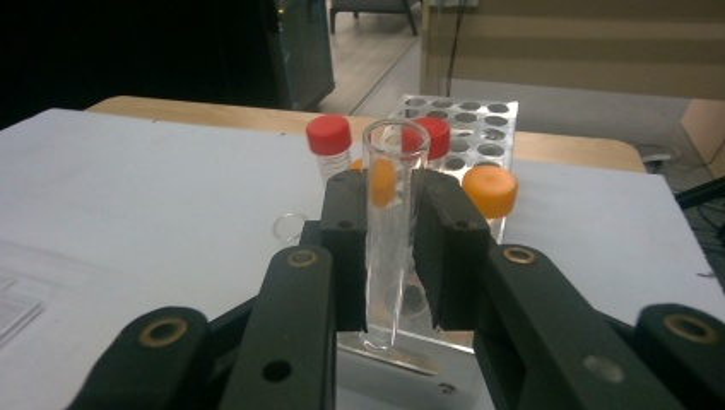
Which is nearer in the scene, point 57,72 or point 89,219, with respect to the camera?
point 89,219

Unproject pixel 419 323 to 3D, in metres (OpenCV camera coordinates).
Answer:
(0.025, 0.051, 0.159)

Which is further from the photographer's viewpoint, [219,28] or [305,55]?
[305,55]

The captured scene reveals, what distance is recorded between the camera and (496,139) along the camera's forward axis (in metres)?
0.275

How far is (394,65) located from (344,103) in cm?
71.5

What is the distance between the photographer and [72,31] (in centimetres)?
107.3

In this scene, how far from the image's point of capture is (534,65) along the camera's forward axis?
1.336 metres

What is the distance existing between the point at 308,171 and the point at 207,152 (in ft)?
0.437

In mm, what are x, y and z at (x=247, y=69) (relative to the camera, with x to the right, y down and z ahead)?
(-459, -542, 1480)

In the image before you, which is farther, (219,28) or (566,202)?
(219,28)

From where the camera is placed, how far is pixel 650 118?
1.818 meters

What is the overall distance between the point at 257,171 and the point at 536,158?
31.1cm

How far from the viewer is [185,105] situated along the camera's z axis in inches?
23.54

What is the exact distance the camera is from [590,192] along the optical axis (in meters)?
0.339

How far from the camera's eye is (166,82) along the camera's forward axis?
1.369 meters

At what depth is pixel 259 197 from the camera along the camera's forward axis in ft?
1.176

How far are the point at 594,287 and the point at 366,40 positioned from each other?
3.270 metres
